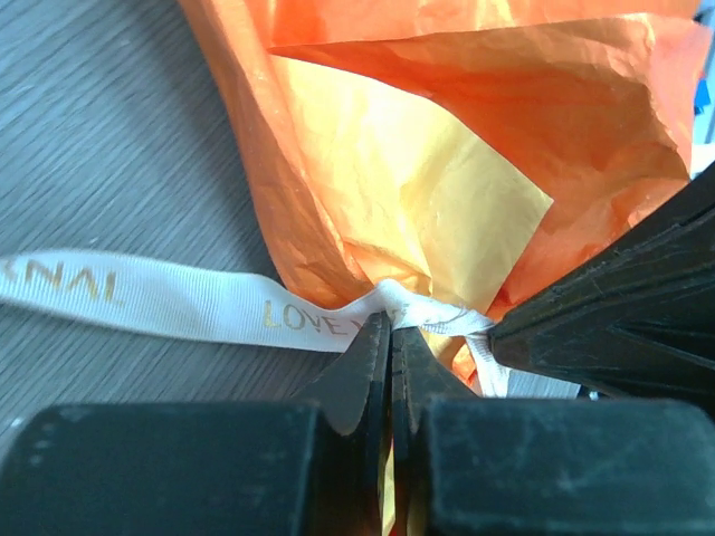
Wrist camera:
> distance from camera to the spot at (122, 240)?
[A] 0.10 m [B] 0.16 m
B
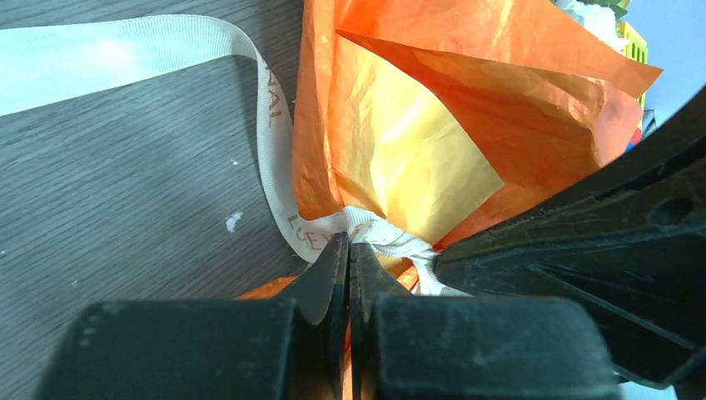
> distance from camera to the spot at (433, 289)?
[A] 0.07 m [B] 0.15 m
B
